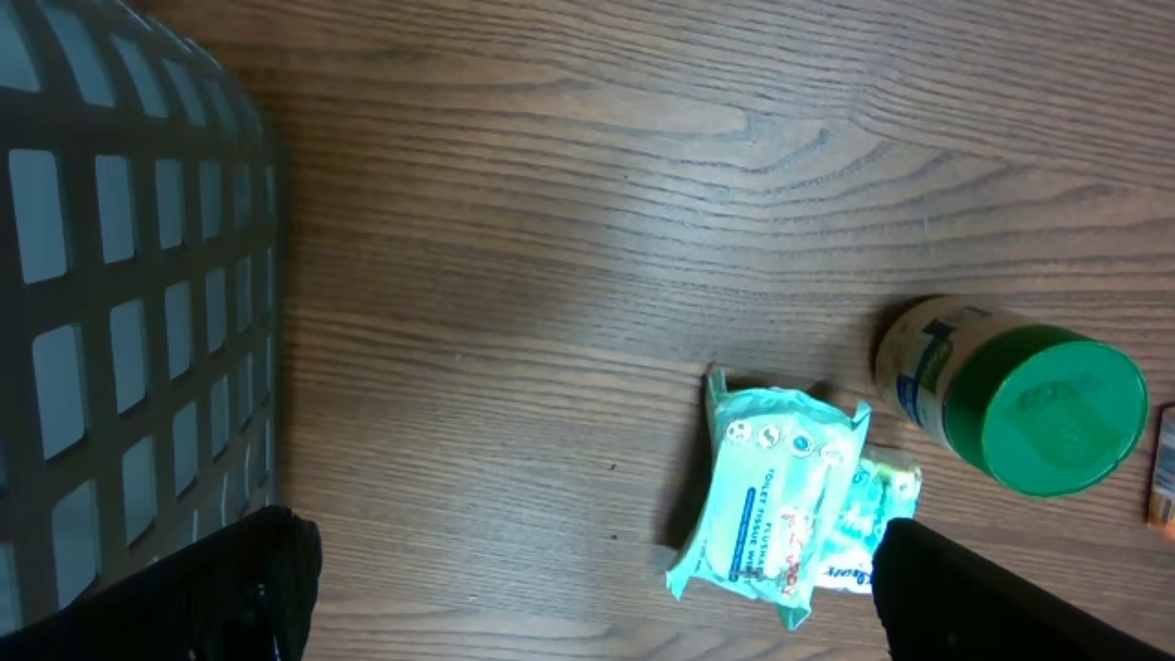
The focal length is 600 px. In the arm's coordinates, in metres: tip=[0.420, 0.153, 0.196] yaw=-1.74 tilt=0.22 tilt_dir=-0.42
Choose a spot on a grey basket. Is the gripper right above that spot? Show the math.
Grey basket: at (140, 177)
Spot straight below the gripper: (564, 303)
Error right in the picture ≈ -0.102 m
Error up in the picture ≈ 0.058 m
Picture right, in the arm's axes = (cos(yaw), sin(yaw)) = (cos(-1.74), sin(-1.74)) = (-0.168, -0.986)
Picture up, in the arm's axes = (-sin(yaw), cos(yaw)) = (0.986, -0.168)
Move = error right × picture right + error up × picture up = -0.102 × (-0.168, -0.986) + 0.058 × (0.986, -0.168) = (0.074, 0.091) m
Goal = tip + move = (0.420, 0.153) + (0.074, 0.091) = (0.494, 0.244) m
Length of the move = √(0.074² + 0.091²) = 0.117 m
Lined up (within 0.02 m)? 0.117 ≥ 0.02, so no
